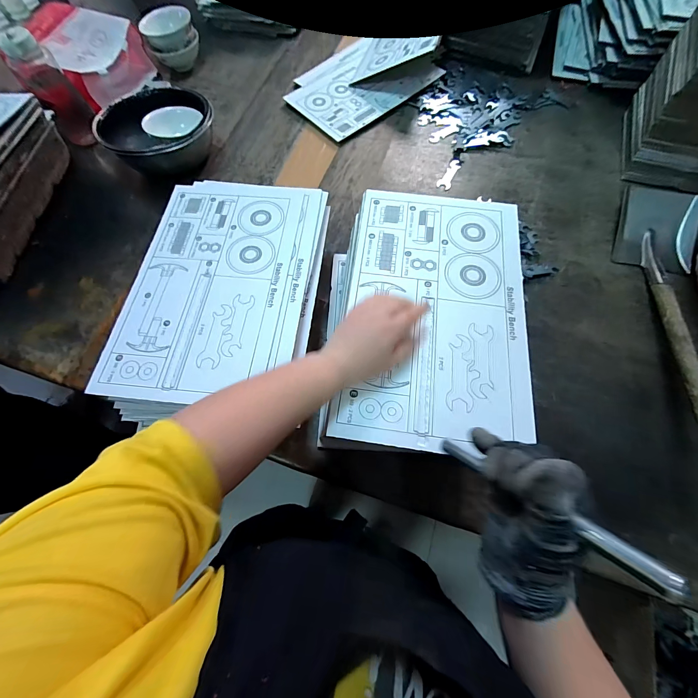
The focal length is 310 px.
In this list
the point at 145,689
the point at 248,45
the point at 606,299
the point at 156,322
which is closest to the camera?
the point at 145,689

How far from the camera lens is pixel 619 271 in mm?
615

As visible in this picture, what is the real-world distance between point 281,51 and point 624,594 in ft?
5.875

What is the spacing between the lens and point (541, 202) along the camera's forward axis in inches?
27.21

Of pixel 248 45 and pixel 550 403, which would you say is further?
pixel 248 45

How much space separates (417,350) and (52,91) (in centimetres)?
108.2

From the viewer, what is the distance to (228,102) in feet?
2.846

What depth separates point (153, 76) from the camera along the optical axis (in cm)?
94.4

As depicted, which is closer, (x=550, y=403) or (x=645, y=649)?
(x=550, y=403)

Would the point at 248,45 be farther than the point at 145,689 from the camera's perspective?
Yes

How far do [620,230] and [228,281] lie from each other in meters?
0.761

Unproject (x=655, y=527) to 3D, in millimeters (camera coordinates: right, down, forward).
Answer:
(445, 259, 454)

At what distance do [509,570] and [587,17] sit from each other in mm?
1428

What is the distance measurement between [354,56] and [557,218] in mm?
733

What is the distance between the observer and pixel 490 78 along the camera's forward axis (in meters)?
0.848

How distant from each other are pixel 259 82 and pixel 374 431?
104.7cm

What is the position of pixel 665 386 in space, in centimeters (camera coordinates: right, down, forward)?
(52.6, 6.2, 51.8)

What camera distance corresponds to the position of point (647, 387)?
0.515 meters

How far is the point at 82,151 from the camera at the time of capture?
0.859 meters

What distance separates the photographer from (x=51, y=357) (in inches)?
22.66

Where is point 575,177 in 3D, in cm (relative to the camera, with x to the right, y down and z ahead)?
(51.8, -39.2, 71.4)

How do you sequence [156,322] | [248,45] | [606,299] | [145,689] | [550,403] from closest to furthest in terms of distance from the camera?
[145,689]
[156,322]
[550,403]
[606,299]
[248,45]

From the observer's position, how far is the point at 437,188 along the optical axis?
707 millimetres
